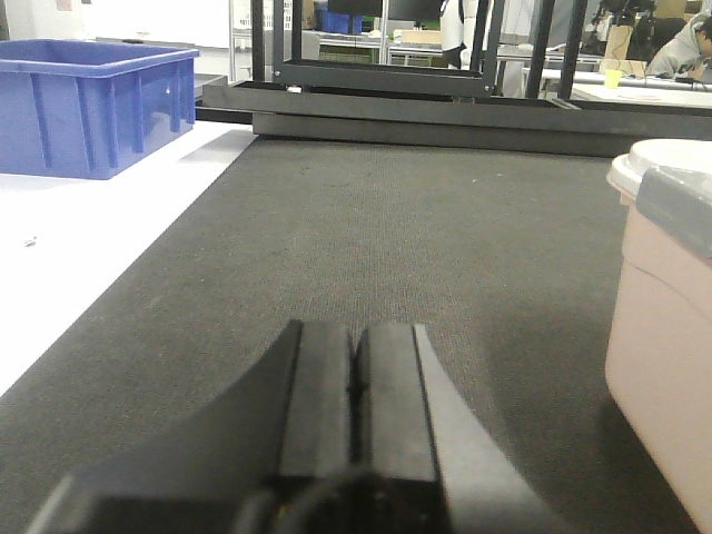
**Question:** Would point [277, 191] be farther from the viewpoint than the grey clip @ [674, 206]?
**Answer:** yep

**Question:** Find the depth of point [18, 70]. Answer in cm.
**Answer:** 75.2 cm

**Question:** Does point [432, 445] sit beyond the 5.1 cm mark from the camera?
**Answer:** yep

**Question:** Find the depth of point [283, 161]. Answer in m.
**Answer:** 0.892 m

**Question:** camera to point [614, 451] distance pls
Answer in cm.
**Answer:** 29.5 cm

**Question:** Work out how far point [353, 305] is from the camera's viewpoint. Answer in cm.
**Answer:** 43.5 cm

